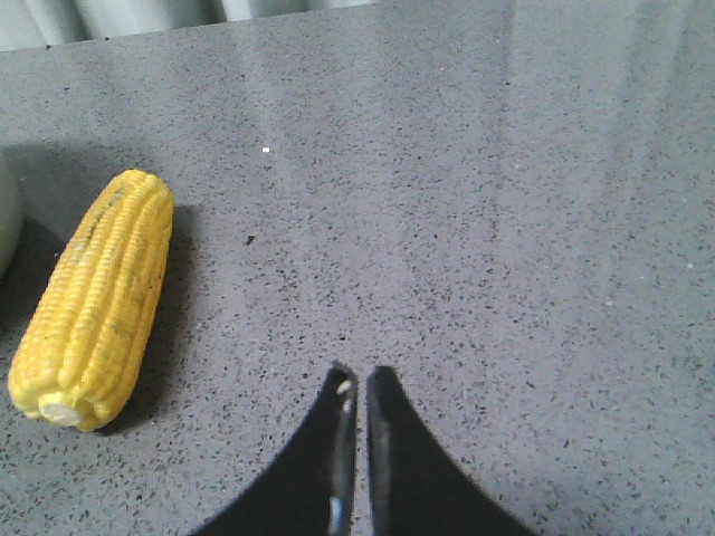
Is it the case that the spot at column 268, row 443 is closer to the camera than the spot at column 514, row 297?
Yes
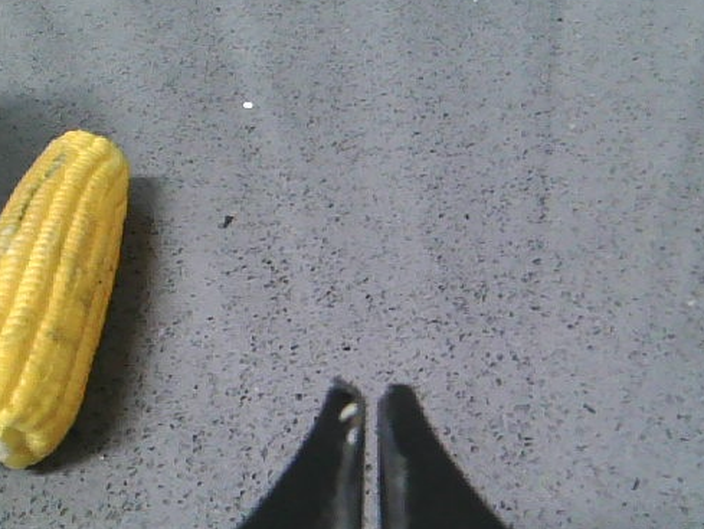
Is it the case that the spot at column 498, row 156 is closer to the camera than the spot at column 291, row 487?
No
